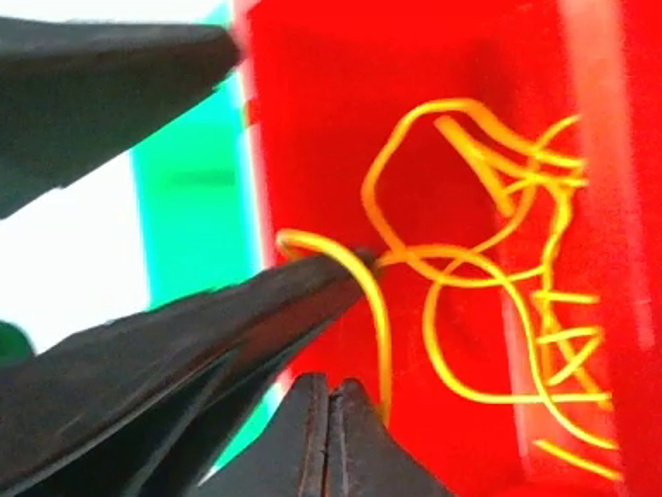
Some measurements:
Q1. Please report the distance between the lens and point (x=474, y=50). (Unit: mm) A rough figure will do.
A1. about 226 mm

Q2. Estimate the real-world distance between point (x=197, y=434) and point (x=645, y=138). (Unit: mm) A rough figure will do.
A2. about 100 mm

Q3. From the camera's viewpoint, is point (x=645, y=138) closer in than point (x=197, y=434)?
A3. yes

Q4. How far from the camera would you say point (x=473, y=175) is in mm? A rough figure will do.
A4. about 224 mm

